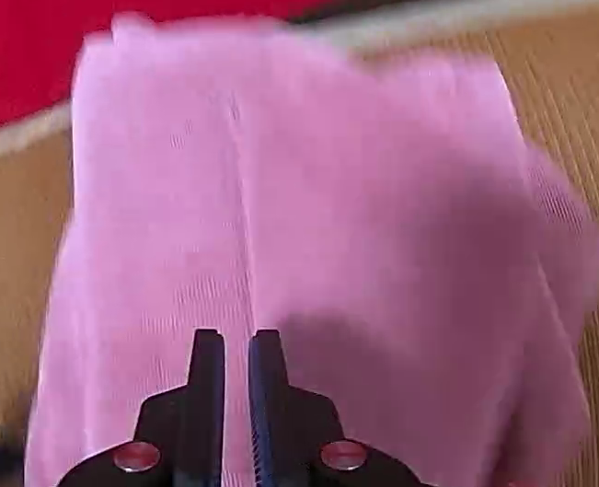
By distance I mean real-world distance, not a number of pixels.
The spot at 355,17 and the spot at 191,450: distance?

354 mm

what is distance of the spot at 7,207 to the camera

405 mm

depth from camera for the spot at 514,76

292 mm

